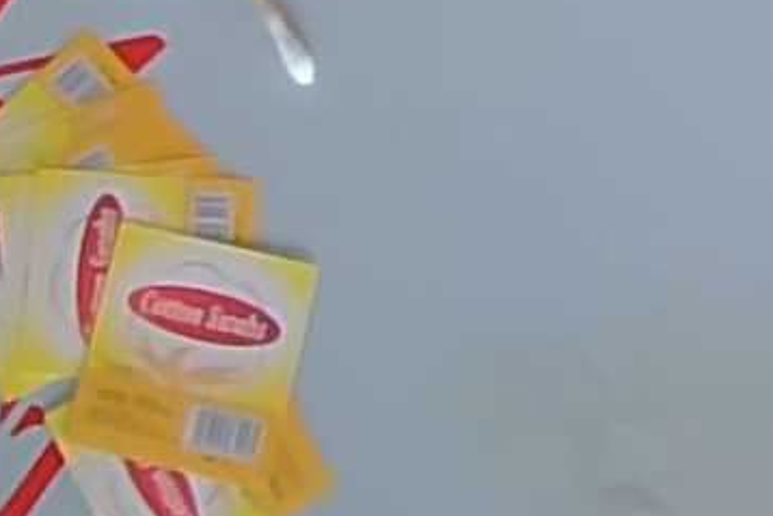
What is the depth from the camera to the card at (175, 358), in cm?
27.1
